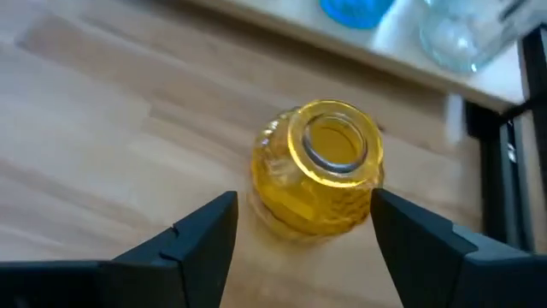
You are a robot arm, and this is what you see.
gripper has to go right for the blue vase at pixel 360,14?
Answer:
Yep
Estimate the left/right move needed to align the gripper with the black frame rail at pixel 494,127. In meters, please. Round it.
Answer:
right by 0.17
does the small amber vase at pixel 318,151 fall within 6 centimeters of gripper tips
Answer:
Yep
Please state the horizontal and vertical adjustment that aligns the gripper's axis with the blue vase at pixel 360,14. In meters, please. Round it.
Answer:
right by 0.05, up by 0.08
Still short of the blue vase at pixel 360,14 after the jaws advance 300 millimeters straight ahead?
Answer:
Nope
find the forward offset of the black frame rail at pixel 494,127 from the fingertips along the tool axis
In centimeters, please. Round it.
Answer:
13
